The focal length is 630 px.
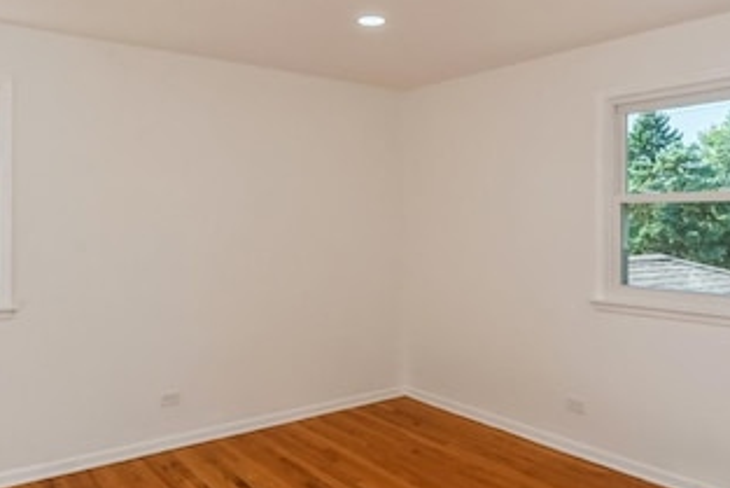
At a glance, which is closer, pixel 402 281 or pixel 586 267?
pixel 586 267

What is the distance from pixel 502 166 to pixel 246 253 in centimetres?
187

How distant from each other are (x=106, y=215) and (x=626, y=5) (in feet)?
10.1

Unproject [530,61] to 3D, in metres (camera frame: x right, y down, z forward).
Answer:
(1.10, -1.21, 4.12)

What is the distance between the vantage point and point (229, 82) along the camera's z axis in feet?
13.8

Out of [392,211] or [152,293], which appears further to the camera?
[392,211]

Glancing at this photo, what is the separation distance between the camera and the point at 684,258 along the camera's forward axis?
11.6 ft

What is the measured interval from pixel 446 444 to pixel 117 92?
2.98 meters

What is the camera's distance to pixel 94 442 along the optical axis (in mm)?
3802

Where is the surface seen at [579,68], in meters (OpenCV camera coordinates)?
(1.33, -1.09, 3.83)

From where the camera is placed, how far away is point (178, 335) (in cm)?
408

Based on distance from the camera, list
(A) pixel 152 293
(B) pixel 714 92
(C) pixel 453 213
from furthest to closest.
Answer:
1. (C) pixel 453 213
2. (A) pixel 152 293
3. (B) pixel 714 92

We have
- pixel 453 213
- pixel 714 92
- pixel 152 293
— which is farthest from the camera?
pixel 453 213

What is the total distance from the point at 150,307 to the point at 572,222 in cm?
268

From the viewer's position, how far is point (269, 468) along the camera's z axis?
3.72 meters

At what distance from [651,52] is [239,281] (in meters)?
2.93

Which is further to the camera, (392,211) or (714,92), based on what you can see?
(392,211)

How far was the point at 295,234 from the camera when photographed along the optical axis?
458 cm

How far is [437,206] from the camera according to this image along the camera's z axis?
192 inches

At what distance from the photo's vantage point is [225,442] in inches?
163

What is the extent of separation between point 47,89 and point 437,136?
2657 millimetres

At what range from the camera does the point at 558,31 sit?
11.4 ft

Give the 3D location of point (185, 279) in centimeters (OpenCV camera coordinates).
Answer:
(-115, 22, 410)
